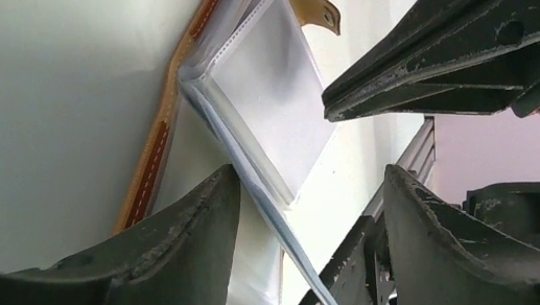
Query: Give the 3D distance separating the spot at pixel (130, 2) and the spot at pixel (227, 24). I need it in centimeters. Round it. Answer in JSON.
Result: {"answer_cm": 4}
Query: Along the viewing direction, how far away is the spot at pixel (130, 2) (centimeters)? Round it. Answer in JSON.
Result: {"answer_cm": 15}
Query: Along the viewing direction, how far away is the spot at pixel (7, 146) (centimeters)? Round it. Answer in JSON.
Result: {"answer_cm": 11}
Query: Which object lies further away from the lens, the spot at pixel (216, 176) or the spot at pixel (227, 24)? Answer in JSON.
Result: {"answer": "spot at pixel (227, 24)"}
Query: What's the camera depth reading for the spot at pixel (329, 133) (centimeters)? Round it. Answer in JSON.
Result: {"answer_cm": 25}
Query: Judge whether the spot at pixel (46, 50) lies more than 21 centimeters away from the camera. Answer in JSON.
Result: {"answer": false}
